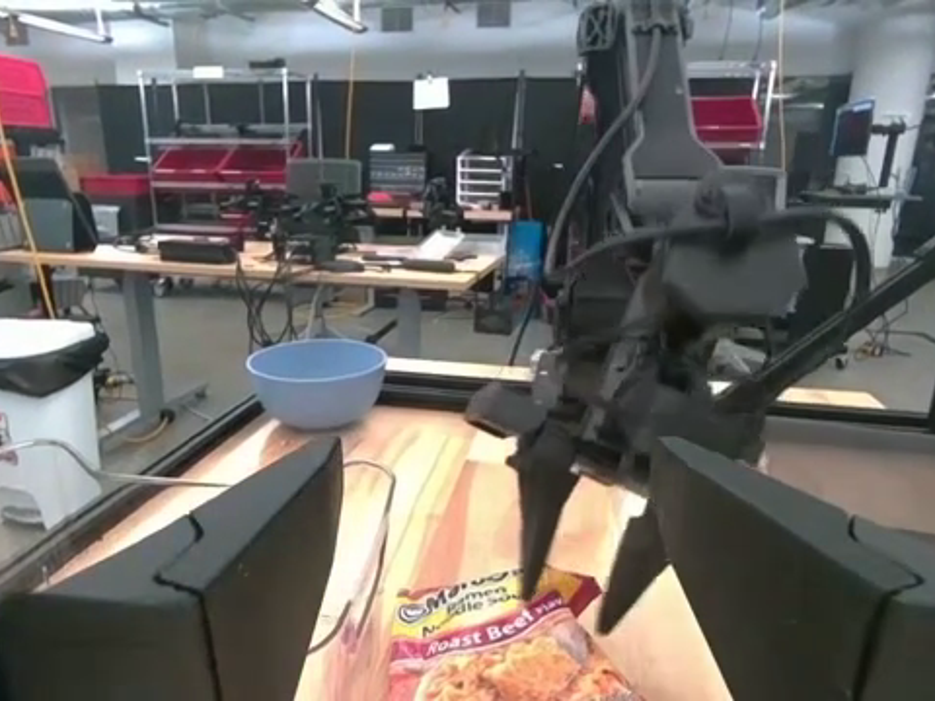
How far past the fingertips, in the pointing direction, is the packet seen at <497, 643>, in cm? around 15.1 centimeters
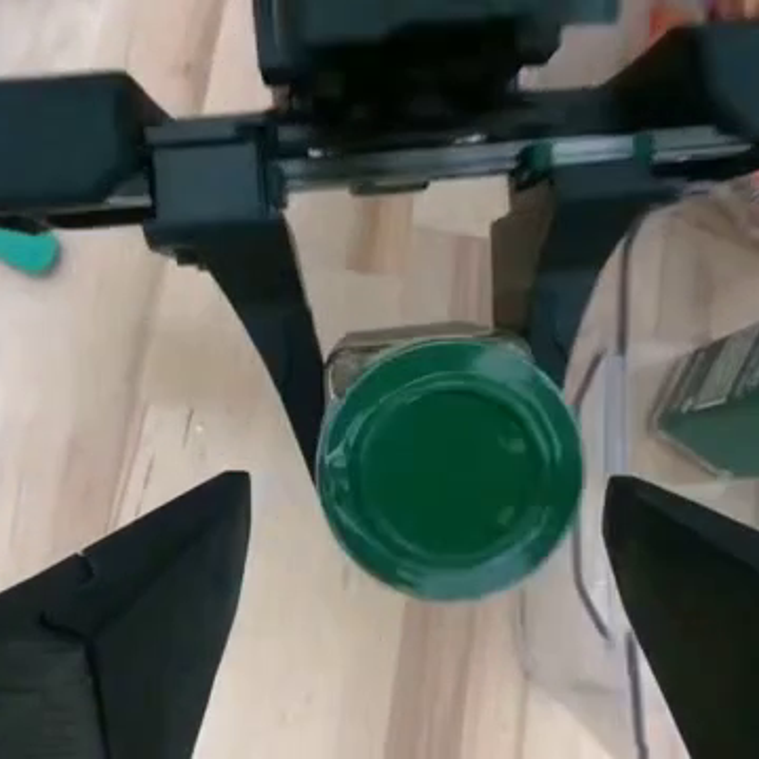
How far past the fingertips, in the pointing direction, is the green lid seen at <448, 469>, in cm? around 0.9 centimeters
